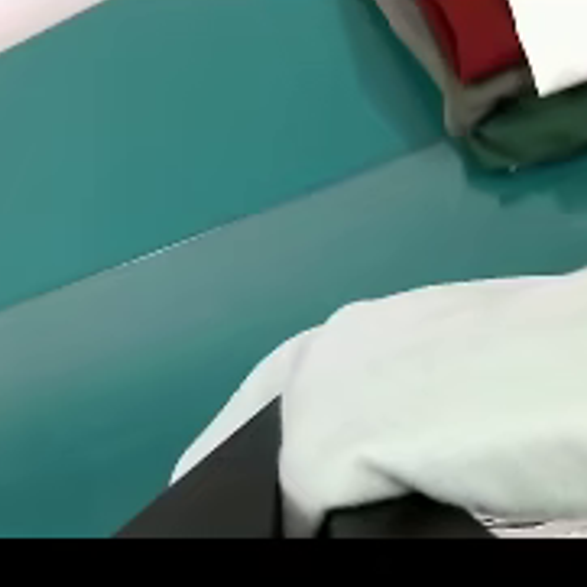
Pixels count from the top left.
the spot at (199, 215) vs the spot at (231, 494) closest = spot at (231, 494)
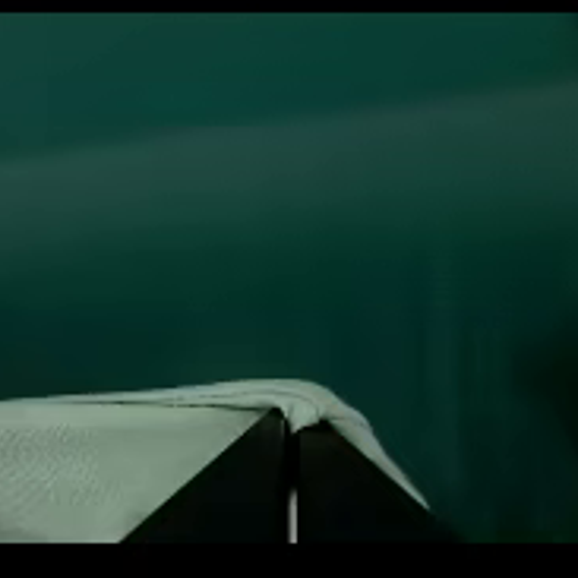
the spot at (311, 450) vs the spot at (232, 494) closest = spot at (232, 494)
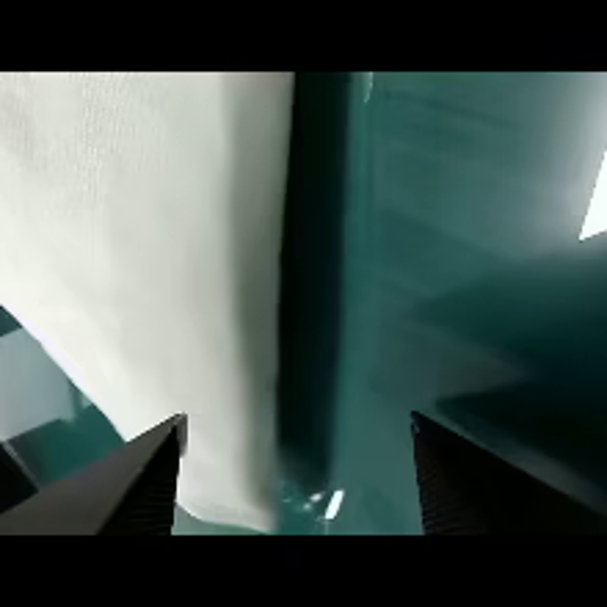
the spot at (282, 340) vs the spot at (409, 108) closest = spot at (409, 108)
